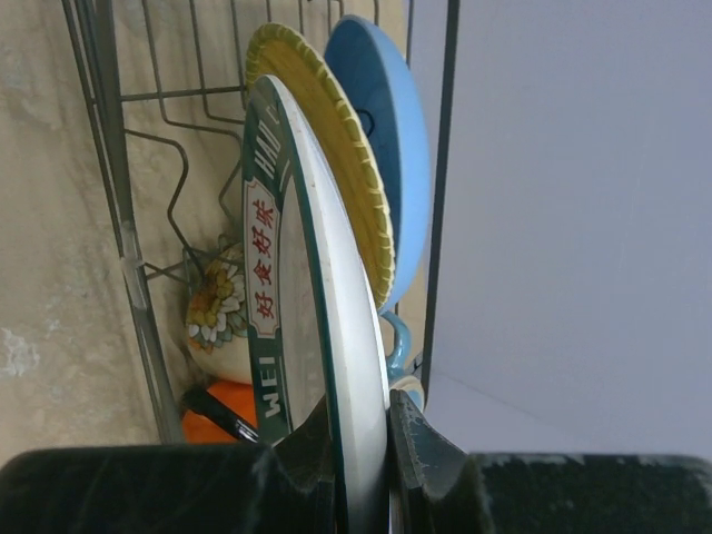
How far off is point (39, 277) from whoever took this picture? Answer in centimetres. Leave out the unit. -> 29
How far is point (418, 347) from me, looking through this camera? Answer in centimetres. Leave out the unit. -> 72
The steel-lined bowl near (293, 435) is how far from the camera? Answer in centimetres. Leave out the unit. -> not in the image
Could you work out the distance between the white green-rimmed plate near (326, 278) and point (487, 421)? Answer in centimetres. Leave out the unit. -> 66
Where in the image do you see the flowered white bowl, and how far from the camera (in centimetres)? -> (215, 317), 33 centimetres
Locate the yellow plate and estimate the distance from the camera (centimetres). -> (343, 145), 22 centimetres
